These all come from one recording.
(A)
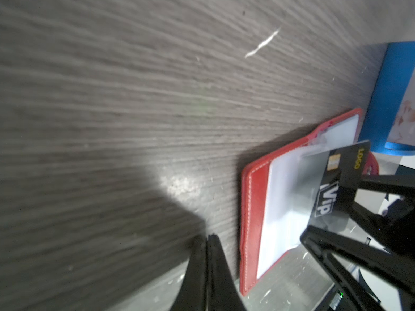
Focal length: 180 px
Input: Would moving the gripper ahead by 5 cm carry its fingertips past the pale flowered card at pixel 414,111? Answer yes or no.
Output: no
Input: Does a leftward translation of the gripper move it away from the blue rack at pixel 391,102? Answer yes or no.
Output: yes
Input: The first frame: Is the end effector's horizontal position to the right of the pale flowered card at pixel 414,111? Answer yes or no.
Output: no
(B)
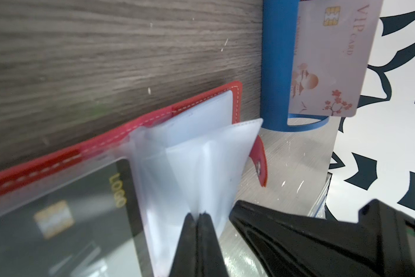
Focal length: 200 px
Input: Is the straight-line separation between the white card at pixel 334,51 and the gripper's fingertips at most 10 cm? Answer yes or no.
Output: no
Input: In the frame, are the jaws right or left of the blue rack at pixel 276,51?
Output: left
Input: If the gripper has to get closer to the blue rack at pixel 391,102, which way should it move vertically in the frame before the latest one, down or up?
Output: up
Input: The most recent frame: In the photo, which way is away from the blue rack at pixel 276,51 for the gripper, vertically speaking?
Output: down
